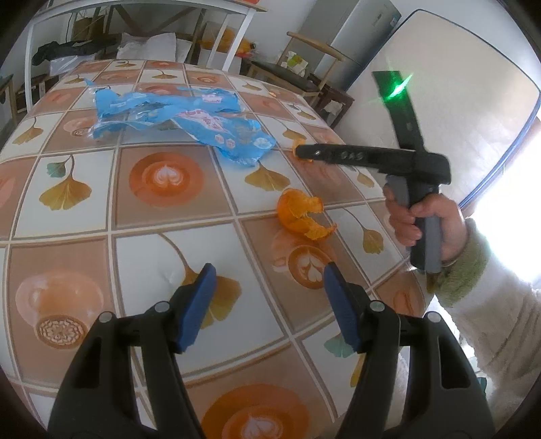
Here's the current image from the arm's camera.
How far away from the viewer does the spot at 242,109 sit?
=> 29.6 cm.
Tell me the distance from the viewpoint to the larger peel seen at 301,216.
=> 16.3 cm.
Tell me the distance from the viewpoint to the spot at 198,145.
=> 19.9 cm.
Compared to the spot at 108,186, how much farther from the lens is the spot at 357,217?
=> 10.9 cm.
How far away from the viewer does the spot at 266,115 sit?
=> 31.8 cm.
